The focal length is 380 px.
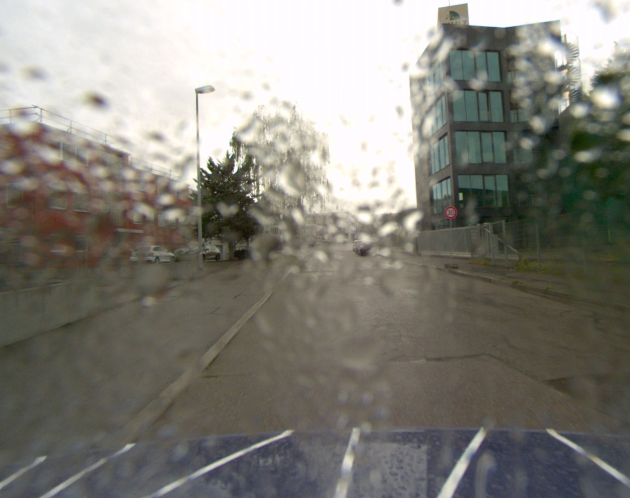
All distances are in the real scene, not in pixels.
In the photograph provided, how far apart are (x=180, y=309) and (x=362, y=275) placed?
30.3 feet

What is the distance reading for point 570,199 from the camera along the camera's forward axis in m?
31.9

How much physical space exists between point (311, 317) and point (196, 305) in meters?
3.70

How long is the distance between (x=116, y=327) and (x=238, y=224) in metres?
21.5

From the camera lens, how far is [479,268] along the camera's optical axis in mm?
16973

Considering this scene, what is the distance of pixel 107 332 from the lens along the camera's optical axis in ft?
25.0

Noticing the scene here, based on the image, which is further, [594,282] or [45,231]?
[45,231]

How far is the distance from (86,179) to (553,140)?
40.8 m

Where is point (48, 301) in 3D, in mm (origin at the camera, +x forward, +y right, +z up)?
(7147, -4511, -886)

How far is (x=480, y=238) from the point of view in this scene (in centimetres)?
1884

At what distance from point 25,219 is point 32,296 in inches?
922

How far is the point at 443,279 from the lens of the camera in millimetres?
14417

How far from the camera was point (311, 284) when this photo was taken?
15.6m

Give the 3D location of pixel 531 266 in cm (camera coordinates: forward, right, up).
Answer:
(1483, 909, -74)

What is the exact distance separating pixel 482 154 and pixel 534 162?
501 centimetres

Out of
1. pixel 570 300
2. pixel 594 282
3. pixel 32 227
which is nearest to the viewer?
pixel 570 300

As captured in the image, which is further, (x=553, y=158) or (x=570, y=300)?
(x=553, y=158)

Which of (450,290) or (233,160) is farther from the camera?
(233,160)

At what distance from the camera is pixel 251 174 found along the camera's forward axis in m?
34.4

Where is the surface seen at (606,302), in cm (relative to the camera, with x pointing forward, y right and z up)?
(778, 655, -121)

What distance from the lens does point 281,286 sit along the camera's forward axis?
14613 millimetres

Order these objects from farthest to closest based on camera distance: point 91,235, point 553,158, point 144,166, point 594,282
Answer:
point 144,166 → point 553,158 → point 91,235 → point 594,282

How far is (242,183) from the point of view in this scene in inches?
1231
